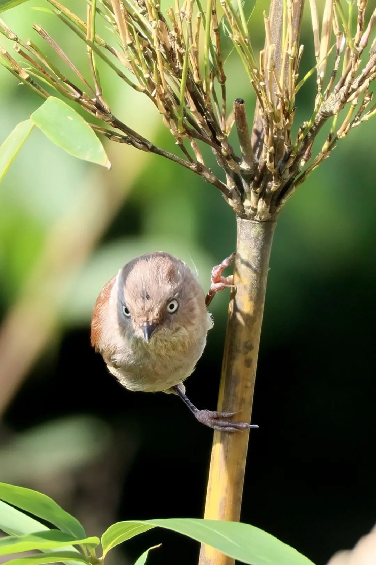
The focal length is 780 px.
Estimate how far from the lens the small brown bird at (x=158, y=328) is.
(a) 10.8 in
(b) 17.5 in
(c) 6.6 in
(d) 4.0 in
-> a
